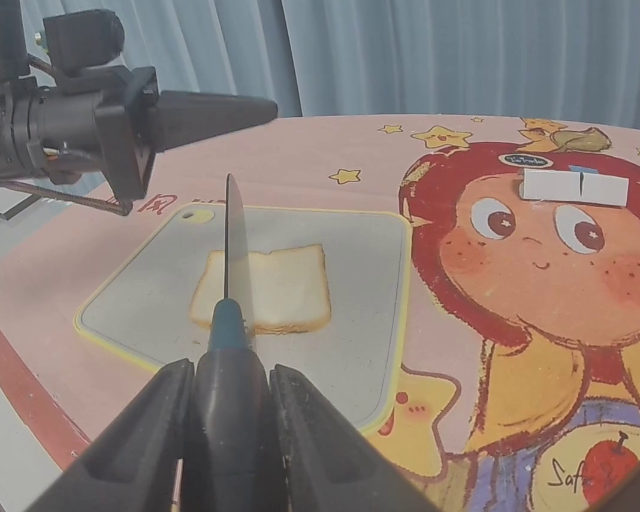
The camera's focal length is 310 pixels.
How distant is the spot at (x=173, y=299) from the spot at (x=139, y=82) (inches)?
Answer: 6.5 in.
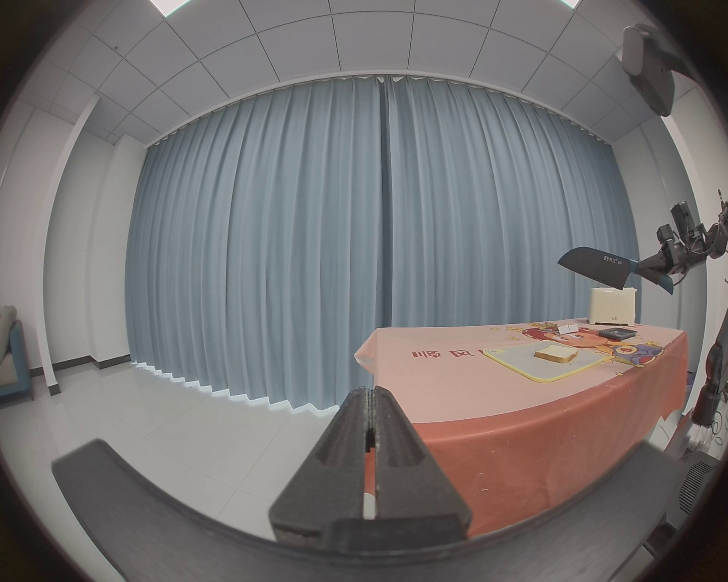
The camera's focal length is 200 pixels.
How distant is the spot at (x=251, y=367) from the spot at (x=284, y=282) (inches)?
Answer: 28.2 in.
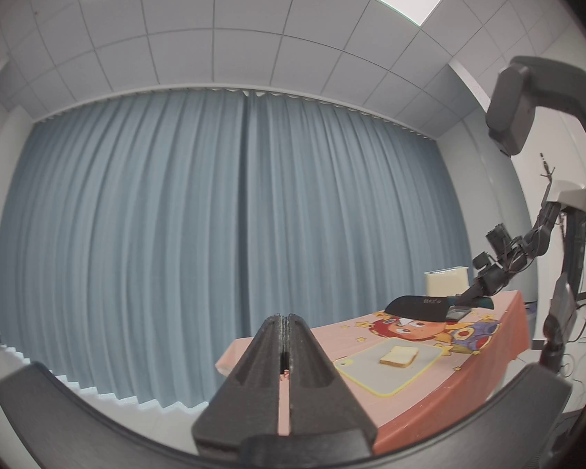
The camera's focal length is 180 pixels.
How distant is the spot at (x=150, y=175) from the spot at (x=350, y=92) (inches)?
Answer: 88.8 in.
